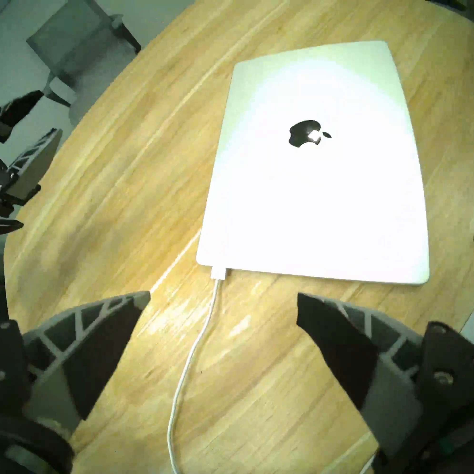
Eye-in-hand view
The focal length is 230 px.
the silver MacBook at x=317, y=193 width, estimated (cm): 22.0
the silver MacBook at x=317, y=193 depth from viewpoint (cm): 22.5
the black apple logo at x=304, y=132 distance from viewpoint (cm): 25.1
